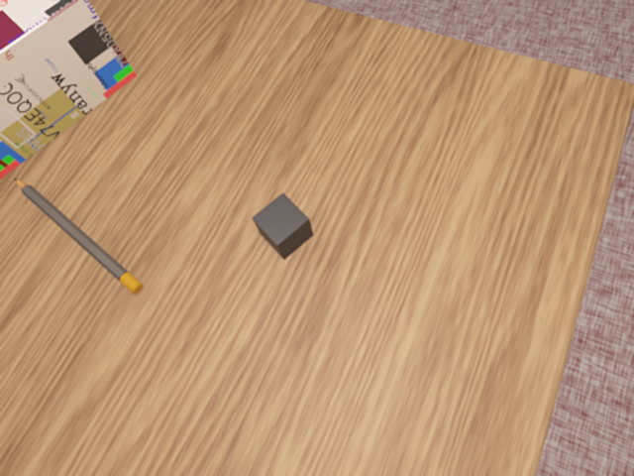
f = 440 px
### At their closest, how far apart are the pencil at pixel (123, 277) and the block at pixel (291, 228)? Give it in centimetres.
Approx. 9 centimeters.

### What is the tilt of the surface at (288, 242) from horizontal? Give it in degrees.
Approx. 89°.

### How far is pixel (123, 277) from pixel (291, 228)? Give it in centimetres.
Approx. 12 centimeters.

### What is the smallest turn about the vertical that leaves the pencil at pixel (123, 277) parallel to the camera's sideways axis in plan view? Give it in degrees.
Approx. 39°.

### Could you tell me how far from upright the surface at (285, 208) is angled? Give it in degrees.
Approx. 90°.

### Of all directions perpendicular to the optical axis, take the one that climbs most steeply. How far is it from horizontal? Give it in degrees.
Approx. 24°.

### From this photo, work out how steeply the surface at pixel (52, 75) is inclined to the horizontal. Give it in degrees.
Approx. 90°.

